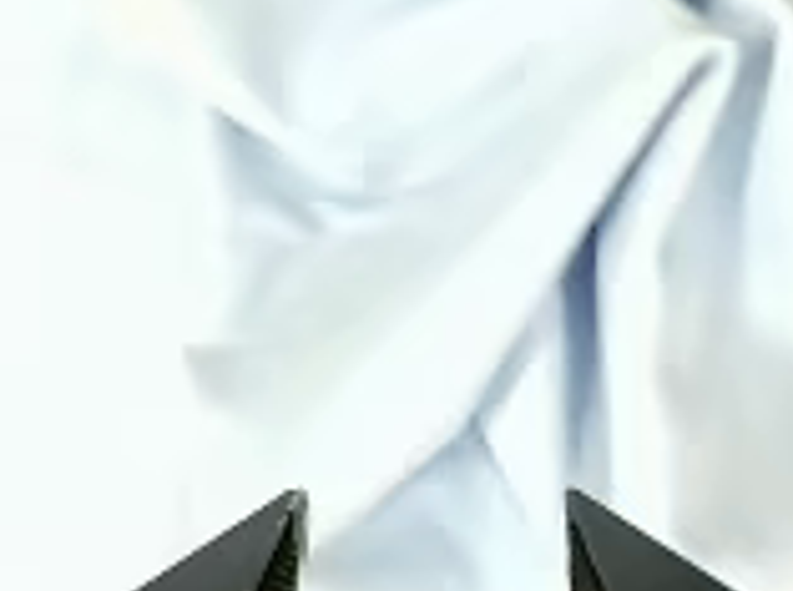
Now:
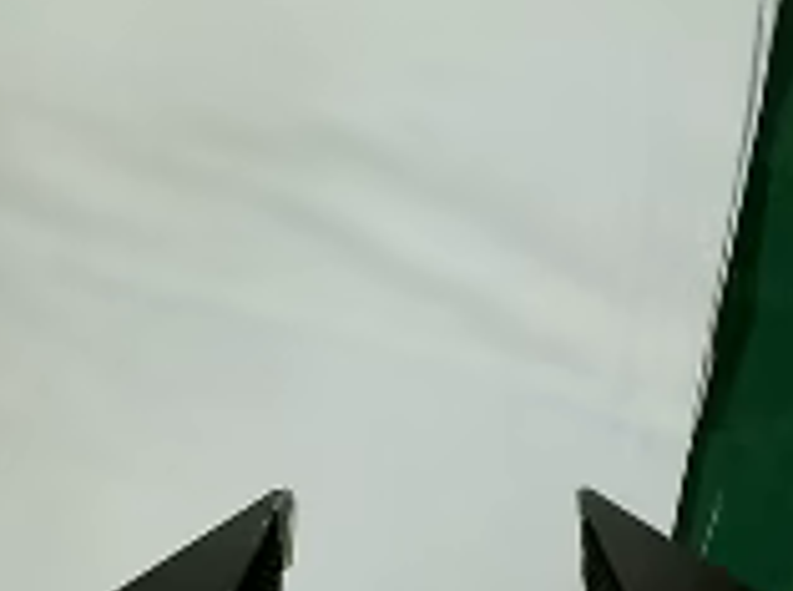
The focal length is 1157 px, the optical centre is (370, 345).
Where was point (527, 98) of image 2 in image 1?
[701, 465]
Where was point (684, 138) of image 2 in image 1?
out of view
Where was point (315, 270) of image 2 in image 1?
[431, 579]
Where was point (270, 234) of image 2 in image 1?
[386, 532]
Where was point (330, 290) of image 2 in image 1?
out of view
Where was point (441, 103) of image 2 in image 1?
[605, 447]
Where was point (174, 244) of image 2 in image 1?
hidden
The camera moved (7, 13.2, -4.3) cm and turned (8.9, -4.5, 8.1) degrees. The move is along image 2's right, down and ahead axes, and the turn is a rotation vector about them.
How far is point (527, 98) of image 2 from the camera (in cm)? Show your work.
In image 1: (701, 465)
Lens distortion: small
Without the rotation = (701, 465) rotated by (-8.9, 4.5, -8.1) degrees = (839, 599)
Parallax in y = 599 - 98 = 501 px
Pixels from centre = 599 - 345 = 254 px
Depth = (focal length × move down - pixels from centre × move ahead) / parallax = (1157 × 13.2 - 254 × (-4.3)) / 501 = (15272.4 - (-1092.2)) / 501 = 16364.6 / 501 = 32.7 cm
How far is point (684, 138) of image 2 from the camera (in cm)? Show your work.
In image 1: out of view, so can't triangulate
Depth by eye ≈ 31.6 cm
